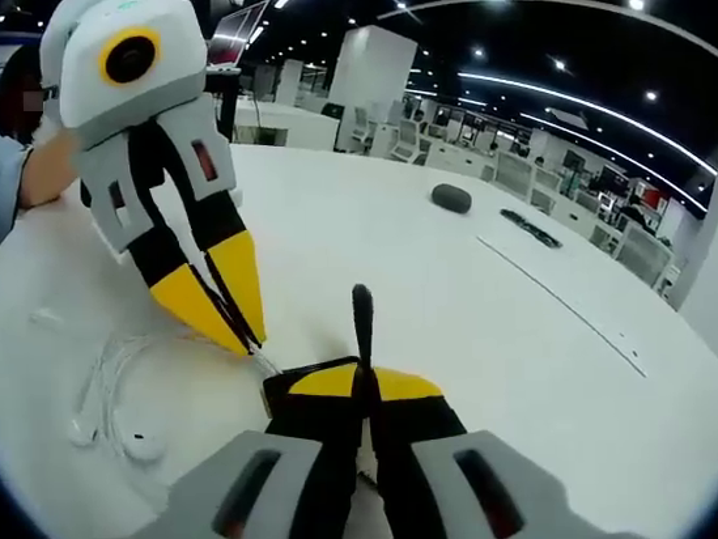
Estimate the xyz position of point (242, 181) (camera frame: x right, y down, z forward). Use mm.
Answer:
(-156, -115, 332)

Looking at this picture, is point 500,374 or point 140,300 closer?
point 140,300

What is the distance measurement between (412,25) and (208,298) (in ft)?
16.447

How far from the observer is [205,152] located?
0.111 metres

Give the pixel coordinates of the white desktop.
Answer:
(472,278)

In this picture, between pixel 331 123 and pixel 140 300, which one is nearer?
pixel 140 300

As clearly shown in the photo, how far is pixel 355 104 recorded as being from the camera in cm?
375.8

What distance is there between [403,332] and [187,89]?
0.612 feet

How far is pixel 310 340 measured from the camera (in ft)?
0.484

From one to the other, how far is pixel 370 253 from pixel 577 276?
359mm

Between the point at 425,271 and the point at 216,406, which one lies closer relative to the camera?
the point at 216,406

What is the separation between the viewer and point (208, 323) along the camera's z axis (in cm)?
10.5

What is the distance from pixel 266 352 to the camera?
0.132 m

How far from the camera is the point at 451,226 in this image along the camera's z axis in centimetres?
37.1

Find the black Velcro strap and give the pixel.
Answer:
(362, 317)

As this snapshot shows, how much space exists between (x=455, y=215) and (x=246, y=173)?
0.333m

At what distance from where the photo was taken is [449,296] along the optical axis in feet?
0.716

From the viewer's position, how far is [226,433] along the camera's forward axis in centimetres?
9.0

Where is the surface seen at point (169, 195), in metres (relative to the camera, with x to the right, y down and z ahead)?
(-0.215, -0.079, 0.250)
